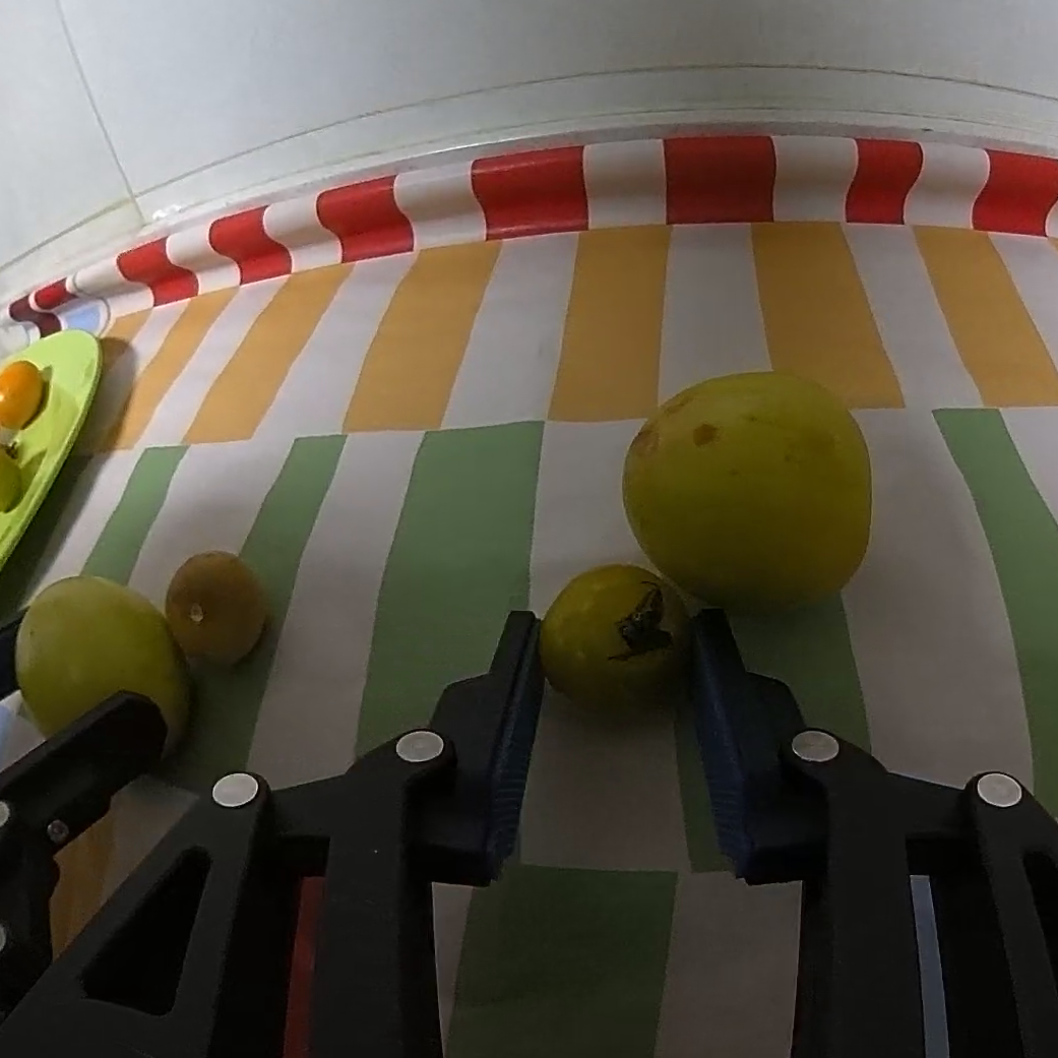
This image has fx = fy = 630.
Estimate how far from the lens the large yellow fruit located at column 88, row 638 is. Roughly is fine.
About 10 cm

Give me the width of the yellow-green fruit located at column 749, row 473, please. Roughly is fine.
About 5 cm

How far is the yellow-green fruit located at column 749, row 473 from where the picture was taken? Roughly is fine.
About 10 cm

